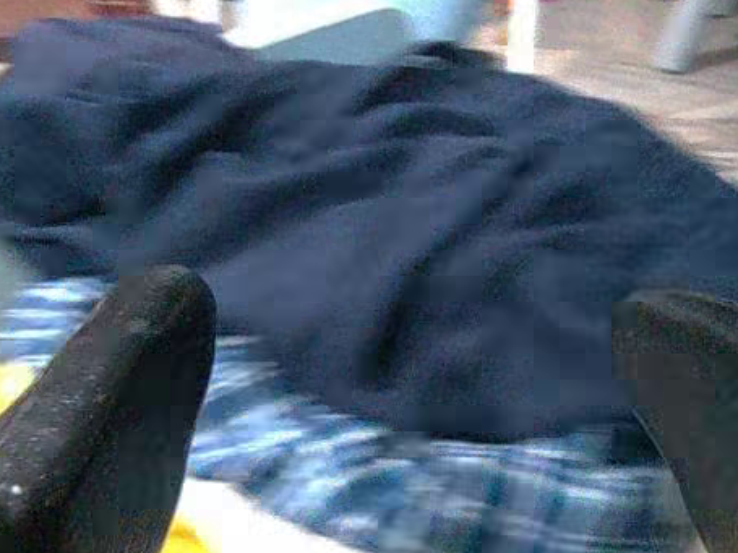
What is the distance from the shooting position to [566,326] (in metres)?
0.212

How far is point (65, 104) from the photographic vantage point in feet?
0.995

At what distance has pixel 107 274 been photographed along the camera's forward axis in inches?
11.65

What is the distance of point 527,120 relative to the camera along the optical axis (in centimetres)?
29.9

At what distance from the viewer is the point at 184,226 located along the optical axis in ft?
0.894

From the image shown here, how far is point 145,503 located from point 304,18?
17.31 inches

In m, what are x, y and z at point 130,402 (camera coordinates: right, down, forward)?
(-0.025, 0.013, 0.068)

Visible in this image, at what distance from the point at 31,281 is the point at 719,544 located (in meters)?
0.342

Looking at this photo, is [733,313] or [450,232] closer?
[733,313]

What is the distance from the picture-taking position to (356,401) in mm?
223

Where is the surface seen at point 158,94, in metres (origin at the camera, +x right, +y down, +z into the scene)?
(-0.098, -0.084, 0.305)

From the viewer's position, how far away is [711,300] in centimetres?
8.8

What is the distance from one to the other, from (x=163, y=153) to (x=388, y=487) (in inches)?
6.87

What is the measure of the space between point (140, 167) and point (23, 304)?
0.088m

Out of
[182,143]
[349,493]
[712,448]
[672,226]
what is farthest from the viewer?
[182,143]

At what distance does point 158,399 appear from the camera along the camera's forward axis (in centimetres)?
7.6

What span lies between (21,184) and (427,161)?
0.638 feet

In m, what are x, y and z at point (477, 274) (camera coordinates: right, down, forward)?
(0.037, 0.000, 0.225)

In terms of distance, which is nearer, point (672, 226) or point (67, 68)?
point (672, 226)

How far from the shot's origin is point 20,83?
327 millimetres

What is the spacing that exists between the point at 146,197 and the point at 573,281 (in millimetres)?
181

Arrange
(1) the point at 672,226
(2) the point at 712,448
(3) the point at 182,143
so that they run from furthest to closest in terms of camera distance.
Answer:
(3) the point at 182,143, (1) the point at 672,226, (2) the point at 712,448

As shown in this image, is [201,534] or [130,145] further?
[130,145]
